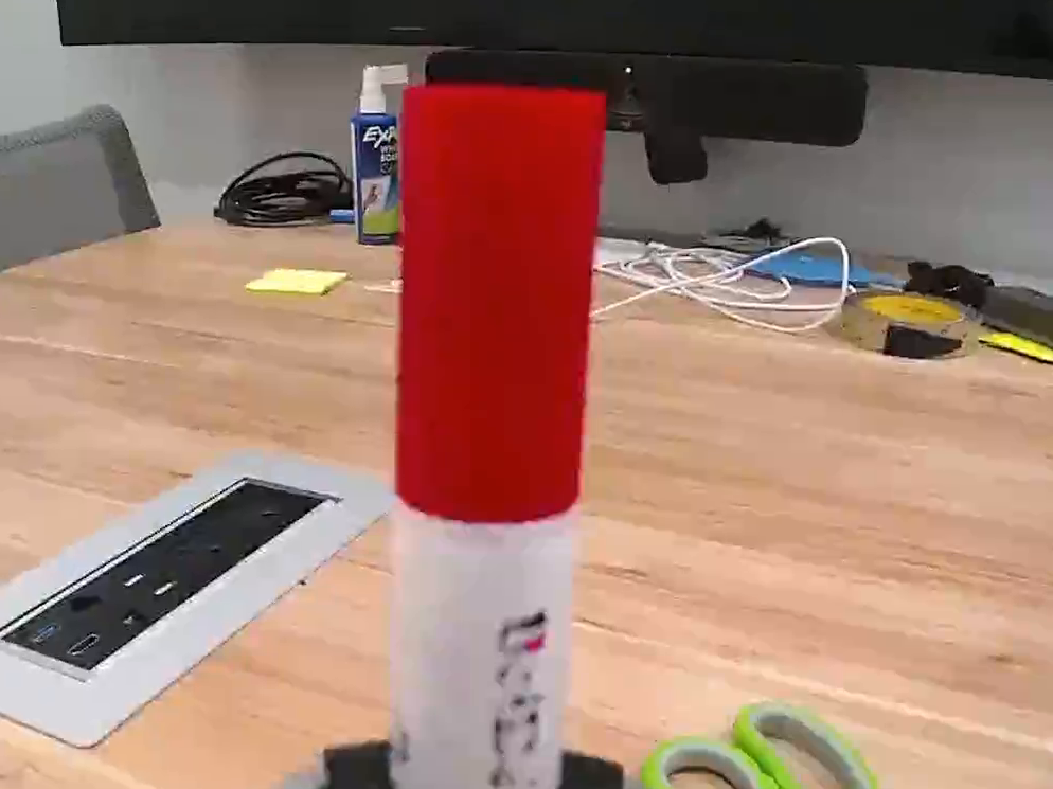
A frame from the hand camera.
[request] Not the length, the width: how wide is the red cap in cm? Answer in JSON.
[reply] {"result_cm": 1.6}
[request] What is the maximum extent of the red cap in cm? Answer in JSON.
[reply] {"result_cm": 3.6}
